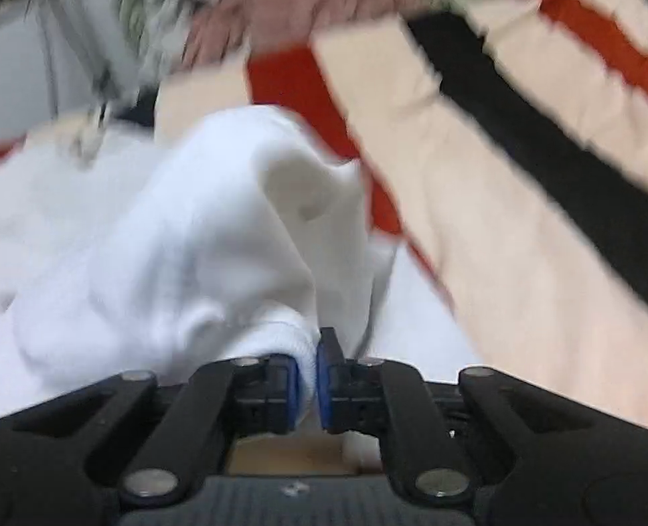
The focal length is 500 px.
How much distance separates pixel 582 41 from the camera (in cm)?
49.4

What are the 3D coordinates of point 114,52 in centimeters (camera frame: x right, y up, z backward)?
(-67.8, 67.6, -140.7)

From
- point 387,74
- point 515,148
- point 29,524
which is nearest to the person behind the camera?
point 29,524

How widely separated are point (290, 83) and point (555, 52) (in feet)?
1.04

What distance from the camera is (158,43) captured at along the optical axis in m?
1.14

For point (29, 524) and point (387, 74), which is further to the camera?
point (387, 74)

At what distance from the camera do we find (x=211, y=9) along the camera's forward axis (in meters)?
1.09

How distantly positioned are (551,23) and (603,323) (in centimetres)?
46.2

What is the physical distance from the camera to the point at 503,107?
0.45m

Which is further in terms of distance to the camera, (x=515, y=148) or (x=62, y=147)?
(x=62, y=147)

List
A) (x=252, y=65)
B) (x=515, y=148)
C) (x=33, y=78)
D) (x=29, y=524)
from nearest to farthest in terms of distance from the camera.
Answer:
(x=29, y=524), (x=515, y=148), (x=252, y=65), (x=33, y=78)

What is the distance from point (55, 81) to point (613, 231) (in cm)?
152.5

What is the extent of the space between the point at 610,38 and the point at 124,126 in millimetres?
608

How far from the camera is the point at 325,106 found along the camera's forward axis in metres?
0.50

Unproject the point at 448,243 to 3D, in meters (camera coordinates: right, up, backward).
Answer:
(0.085, 0.012, -0.332)

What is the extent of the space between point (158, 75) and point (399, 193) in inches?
40.62

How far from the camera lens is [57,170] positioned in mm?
508

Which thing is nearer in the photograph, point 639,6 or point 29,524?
point 29,524

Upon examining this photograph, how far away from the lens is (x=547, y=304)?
273mm

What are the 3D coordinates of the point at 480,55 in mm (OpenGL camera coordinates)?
(183, 235, -517)

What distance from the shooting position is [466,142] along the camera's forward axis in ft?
1.38

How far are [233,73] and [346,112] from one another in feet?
0.62

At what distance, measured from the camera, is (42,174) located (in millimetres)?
503
